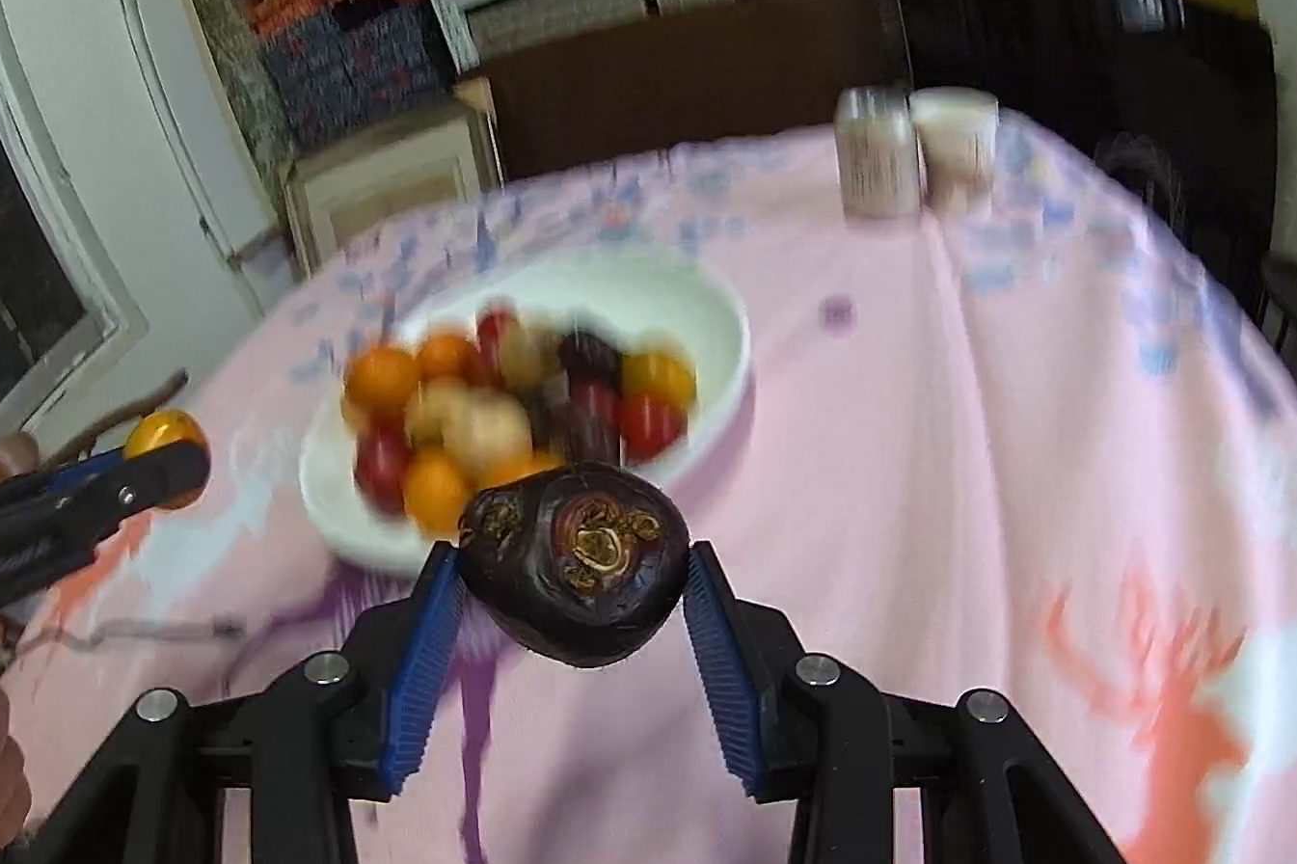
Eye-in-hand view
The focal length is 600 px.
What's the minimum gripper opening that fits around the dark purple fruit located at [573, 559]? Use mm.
It's about 44 mm across.
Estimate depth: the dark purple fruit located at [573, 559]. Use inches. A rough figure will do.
Around 4 in.
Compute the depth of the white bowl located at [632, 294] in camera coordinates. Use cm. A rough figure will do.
37 cm, roughly.
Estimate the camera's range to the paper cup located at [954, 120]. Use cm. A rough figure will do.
The depth is 32 cm.
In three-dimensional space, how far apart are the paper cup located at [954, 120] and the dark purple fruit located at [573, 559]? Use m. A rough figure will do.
0.42 m
